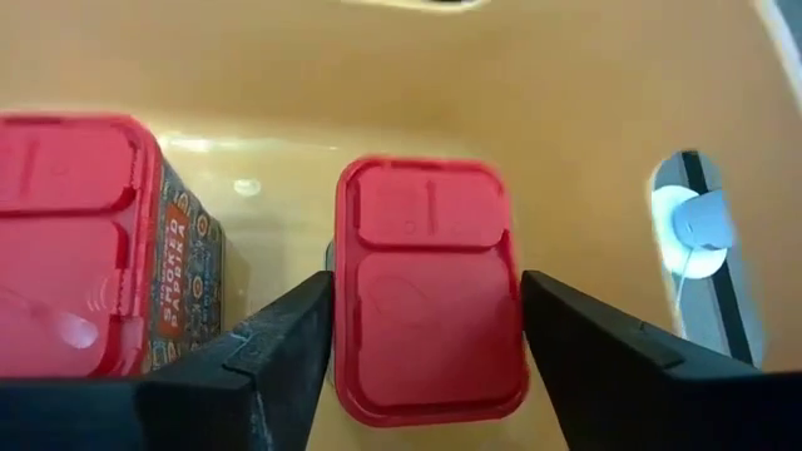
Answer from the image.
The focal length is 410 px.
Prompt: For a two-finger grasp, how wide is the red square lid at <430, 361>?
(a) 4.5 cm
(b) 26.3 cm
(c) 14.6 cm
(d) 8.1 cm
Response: a

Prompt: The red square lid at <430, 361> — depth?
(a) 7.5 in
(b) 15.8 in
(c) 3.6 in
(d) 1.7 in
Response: c

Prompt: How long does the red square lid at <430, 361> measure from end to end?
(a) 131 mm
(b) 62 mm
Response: b

